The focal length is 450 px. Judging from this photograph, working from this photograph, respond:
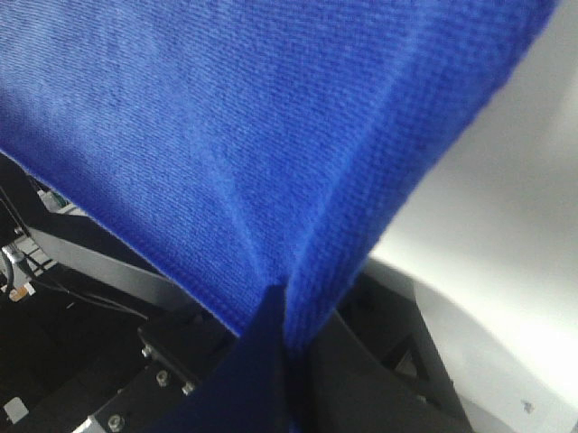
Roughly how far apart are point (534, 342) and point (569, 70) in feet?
0.247

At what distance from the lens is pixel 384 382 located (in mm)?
74

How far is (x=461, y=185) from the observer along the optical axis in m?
0.103

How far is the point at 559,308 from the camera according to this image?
0.107 metres

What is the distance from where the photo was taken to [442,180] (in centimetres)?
10.5

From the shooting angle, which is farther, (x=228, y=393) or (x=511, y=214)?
(x=511, y=214)

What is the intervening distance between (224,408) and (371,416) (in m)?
0.021

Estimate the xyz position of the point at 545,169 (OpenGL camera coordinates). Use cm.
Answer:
(4.9, 0.6, -8.7)

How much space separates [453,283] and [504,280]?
0.015 meters

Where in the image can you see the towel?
[252, 135]

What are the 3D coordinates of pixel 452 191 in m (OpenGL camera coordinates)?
(0.038, 0.002, -0.105)

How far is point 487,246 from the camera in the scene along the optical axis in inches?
4.24

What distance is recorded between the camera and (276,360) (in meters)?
0.081

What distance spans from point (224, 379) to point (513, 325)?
8.3 cm

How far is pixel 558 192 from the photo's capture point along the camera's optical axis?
88mm

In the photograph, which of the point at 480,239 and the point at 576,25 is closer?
the point at 576,25

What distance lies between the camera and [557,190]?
0.290 ft
